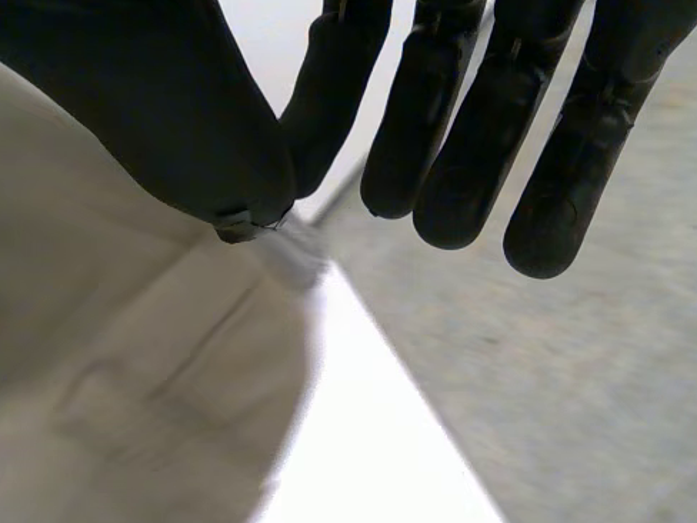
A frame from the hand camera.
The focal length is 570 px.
dist the point at [492, 225] to the point at [400, 493]?
A) 0.16 m
B) 0.34 m
B) 0.34 m
Need depth of the point at [557, 360] from the camera.
A) 0.15 m
B) 0.54 m
C) 1.04 m
D) 0.29 m
B) 0.54 m
Which is at a greater distance from the camera, the point at [400, 493] or the point at [359, 332]?
A) the point at [400, 493]
B) the point at [359, 332]
B) the point at [359, 332]
Which is the closer of the two, the point at [429, 512] or the point at [492, 225]?
A) the point at [429, 512]
B) the point at [492, 225]
A) the point at [429, 512]
How far does the point at [610, 397] lie from the point of view of this shot?
A) 0.30 m
B) 0.83 m
C) 0.50 m
D) 0.18 m
C) 0.50 m
